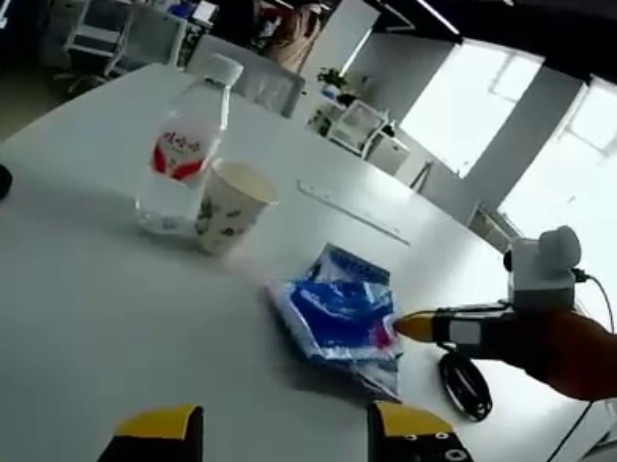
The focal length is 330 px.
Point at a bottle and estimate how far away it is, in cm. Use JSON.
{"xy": [186, 145], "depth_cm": 25.6}
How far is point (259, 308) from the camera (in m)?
0.306
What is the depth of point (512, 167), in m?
2.539
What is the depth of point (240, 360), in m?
0.249
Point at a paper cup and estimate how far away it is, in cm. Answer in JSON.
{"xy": [239, 194], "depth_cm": 28.2}
